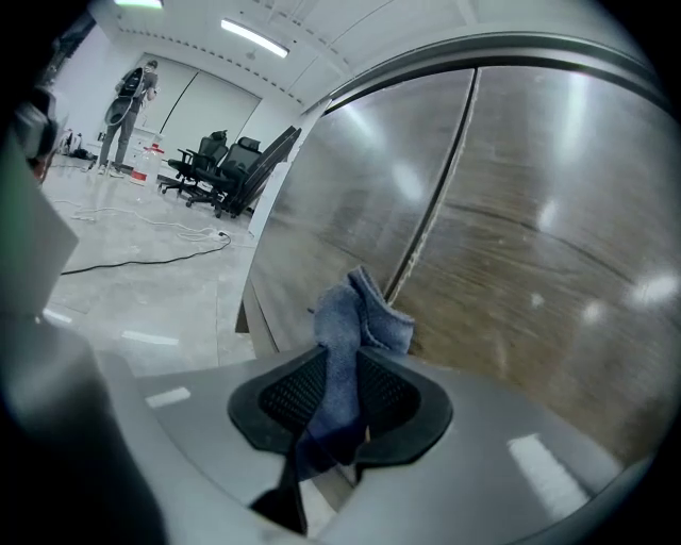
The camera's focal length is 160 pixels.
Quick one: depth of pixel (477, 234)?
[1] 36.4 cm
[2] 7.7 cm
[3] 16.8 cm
2
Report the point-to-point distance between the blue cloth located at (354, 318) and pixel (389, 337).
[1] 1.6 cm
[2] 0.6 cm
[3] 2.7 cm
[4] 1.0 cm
3
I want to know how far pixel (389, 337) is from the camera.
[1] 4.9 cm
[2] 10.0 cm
2
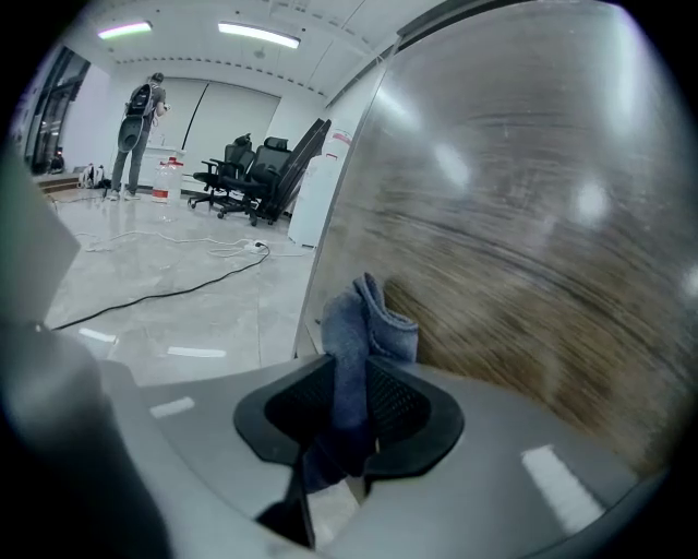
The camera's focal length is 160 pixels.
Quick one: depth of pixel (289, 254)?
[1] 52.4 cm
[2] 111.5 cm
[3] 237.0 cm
2
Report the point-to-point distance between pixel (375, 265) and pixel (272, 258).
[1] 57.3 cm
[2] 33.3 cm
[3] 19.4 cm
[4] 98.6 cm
4
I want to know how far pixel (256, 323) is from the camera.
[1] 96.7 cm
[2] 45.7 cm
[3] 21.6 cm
2
